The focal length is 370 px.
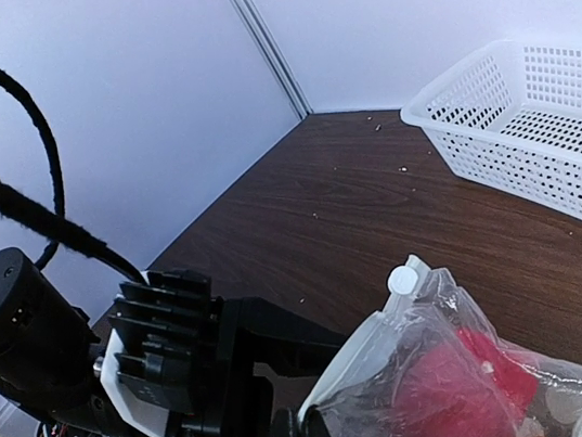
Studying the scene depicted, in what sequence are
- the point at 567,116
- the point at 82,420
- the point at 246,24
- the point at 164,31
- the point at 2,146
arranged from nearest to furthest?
the point at 82,420 < the point at 567,116 < the point at 2,146 < the point at 164,31 < the point at 246,24

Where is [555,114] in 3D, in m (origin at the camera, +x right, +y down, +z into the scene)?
(0.373, -0.151, 0.413)

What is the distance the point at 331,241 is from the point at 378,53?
1.298ft

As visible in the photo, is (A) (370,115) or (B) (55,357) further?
(A) (370,115)

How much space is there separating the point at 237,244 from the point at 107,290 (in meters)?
0.328

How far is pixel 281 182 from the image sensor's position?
64.4 centimetres

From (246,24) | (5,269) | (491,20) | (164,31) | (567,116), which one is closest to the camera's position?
(5,269)

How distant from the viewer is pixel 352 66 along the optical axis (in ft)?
2.295

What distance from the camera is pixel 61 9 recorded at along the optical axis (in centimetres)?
51.2

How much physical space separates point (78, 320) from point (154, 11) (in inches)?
27.03

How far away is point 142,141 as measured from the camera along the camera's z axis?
669 millimetres

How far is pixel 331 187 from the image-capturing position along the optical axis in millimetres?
555

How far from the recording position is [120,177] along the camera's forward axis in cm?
65.2

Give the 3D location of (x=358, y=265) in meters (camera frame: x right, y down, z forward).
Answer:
(0.075, 0.052, 0.405)

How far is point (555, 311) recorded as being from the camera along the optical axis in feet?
0.801

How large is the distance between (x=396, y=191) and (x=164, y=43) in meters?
0.542

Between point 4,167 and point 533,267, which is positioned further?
point 4,167

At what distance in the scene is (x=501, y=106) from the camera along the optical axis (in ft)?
1.495

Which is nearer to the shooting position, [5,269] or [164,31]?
[5,269]

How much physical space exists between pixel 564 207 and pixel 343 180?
32.4 cm

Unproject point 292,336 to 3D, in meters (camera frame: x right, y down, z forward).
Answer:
(0.000, 0.055, 0.164)

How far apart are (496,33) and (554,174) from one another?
0.311 metres

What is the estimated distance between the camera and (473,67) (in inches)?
16.83
